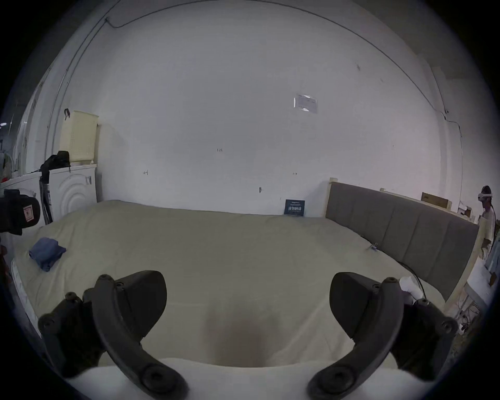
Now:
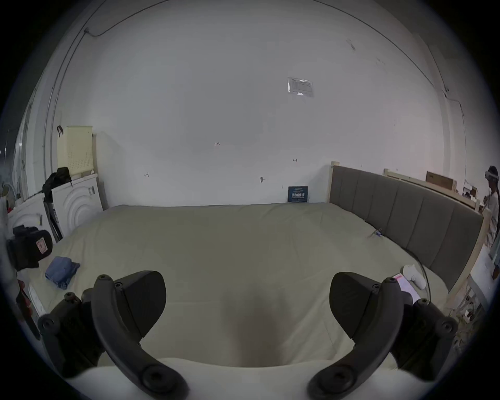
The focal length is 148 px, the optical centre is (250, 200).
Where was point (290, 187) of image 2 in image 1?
[287, 200]
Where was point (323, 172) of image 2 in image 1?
[321, 188]
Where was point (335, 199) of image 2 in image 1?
[331, 215]
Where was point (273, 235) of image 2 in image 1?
[269, 243]
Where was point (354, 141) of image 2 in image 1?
[353, 160]
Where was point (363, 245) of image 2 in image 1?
[360, 258]
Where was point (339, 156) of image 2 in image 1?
[337, 173]
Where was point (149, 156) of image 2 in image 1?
[151, 154]
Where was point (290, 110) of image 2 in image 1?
[294, 124]
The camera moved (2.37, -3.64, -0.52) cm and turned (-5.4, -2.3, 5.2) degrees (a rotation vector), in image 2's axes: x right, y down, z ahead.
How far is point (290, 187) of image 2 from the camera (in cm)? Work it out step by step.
Match in image 1: (287, 200)
Lens distortion: small
With the camera's turn undone = (287, 200) rotated by (5.4, 2.3, -5.2) degrees = (293, 182)
Shift in y = 182 - 187 = -5 px, too small to triangulate
Estimated depth ≈ 118.1 cm
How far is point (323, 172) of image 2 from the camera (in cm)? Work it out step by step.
Match in image 1: (321, 188)
Lens distortion: too large to triangulate
Estimated depth ≈ 116.2 cm
